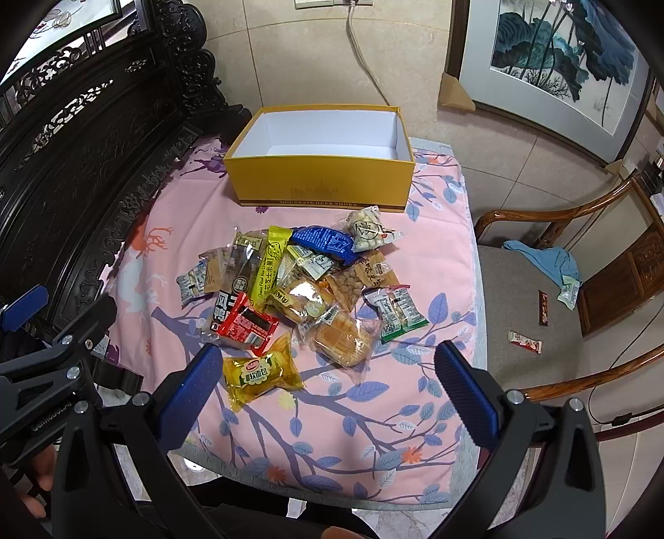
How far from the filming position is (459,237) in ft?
1.384

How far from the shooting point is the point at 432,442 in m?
0.262

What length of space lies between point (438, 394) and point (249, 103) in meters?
0.800

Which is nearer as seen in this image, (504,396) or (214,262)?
(504,396)

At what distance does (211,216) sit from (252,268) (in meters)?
0.223

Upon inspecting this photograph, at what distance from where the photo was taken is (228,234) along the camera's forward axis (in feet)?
1.487

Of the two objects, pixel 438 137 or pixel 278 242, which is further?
pixel 438 137

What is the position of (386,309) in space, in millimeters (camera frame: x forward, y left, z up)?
(346, -79, -53)

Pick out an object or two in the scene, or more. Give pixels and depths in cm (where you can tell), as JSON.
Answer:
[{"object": "open yellow box", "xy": [320, 183], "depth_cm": 41.6}, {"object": "wooden chair", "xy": [552, 299]}, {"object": "framed painting", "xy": [552, 54]}, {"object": "yellow bread packet", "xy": [259, 375], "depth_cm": 28.5}, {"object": "pink cloth", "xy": [432, 257], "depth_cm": 40.6}]

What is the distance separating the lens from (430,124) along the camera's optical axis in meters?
0.561

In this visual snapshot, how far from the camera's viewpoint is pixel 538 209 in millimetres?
679

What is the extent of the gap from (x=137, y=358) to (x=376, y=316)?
0.410 meters

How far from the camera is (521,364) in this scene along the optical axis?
0.507 m

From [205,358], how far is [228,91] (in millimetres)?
748

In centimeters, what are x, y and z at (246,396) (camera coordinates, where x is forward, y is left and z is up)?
(29.4, 10.9, -16.5)

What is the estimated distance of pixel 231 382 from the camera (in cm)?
29.2

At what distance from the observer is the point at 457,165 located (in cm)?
51.3
